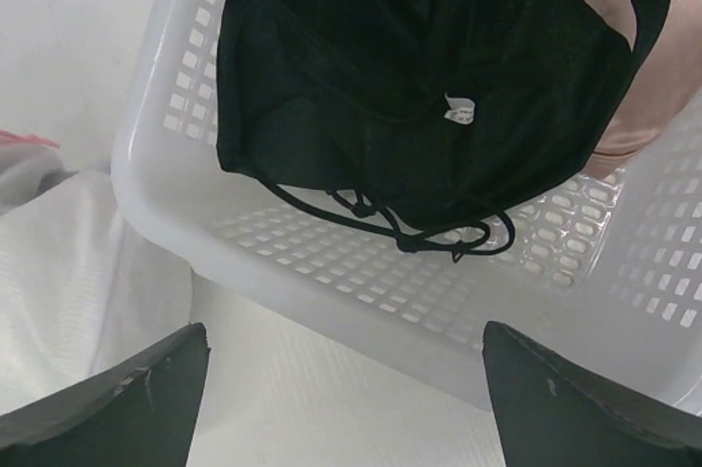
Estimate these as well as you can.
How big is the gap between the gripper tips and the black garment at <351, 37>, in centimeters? The fingertips are 14.4 cm from the black garment at <351, 37>.
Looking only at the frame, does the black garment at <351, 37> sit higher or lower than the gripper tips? In the frame, the black garment at <351, 37> appears higher than the gripper tips.
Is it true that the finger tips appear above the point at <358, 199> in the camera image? No.
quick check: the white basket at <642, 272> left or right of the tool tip I'd say right.
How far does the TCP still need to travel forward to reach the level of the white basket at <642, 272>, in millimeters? Roughly 67 mm ahead of the tips.
